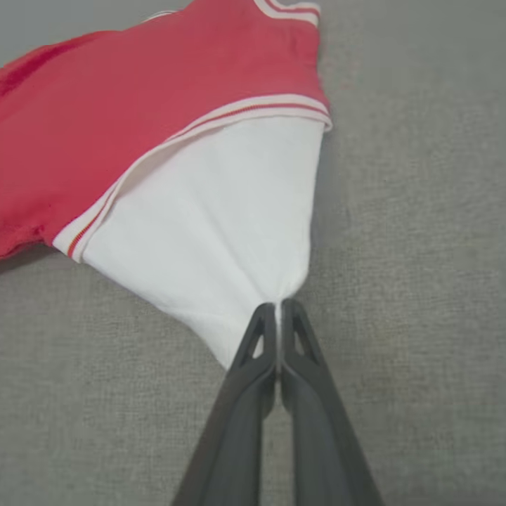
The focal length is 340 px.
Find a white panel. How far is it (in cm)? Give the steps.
Location: (216, 232)
Endpoints: (158, 308), (301, 118)
Apparent size = √((301 − 158)² + (308 − 118)²) = 238 px
Actual size ≈ 10.9 cm
Depth = focal length × actual size / apparent size = 340 × 10.9 / 238 = 15.6 cm
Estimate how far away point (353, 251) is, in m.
0.14
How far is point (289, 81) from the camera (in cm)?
17.2
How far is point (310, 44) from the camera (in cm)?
18.8
